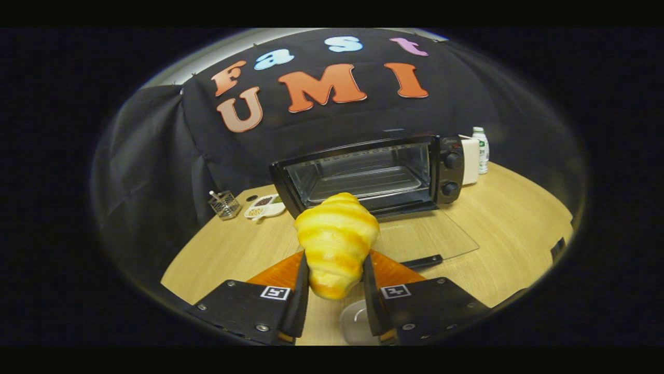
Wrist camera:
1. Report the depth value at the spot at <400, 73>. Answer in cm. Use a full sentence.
The spot at <400, 73> has a depth from the camera of 54.4 centimetres.
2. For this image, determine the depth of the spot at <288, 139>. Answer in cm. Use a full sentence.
In camera coordinates, the spot at <288, 139> has a depth of 75.4 centimetres.
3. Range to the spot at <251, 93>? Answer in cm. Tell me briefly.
The spot at <251, 93> sits 62.3 centimetres from the camera.
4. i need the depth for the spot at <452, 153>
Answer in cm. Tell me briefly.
The depth at the spot at <452, 153> is 23.6 centimetres.
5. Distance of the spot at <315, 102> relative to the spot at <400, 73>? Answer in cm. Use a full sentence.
The actual distance between the spot at <400, 73> and the spot at <315, 102> is close to 44.6 centimetres.
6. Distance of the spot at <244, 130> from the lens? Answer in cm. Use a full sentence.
In this image, the depth of the spot at <244, 130> is roughly 72.9 centimetres.
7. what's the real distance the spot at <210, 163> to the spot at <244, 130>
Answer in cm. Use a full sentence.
The real-world distance between the spot at <210, 163> and the spot at <244, 130> is approximately 38.3 centimetres.
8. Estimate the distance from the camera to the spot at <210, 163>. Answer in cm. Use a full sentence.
The distance between the camera and the spot at <210, 163> comes out to 83.7 centimetres.
